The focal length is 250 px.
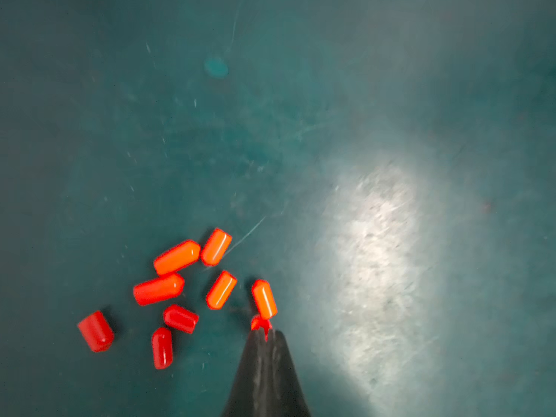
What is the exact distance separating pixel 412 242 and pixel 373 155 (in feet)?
0.190

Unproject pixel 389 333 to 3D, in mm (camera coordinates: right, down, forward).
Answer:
(68, 72, 158)

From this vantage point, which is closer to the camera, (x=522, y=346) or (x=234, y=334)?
(x=234, y=334)

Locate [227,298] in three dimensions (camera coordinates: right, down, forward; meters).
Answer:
(-0.029, 0.048, 0.143)

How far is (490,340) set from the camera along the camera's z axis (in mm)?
169

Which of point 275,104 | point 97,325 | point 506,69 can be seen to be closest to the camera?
point 97,325

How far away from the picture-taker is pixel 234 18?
6.16 inches

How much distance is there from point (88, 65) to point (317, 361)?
21.0 centimetres

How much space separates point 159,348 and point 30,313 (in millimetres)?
69

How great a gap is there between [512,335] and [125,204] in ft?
0.836

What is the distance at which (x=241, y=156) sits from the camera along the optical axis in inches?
5.94

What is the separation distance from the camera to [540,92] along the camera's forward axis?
18.9 cm

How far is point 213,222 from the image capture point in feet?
0.476

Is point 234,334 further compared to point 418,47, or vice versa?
point 418,47

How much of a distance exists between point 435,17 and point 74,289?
0.281 m

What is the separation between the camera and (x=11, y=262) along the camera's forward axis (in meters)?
0.127

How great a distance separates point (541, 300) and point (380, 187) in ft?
0.439

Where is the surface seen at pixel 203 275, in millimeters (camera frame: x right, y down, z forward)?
(-43, 36, 142)

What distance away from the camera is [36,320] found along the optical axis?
0.127m

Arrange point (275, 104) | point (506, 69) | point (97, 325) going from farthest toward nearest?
point (506, 69) → point (275, 104) → point (97, 325)

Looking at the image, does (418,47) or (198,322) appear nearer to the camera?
(198,322)

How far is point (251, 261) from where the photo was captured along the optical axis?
14.7cm

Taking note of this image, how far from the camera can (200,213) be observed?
0.474 ft
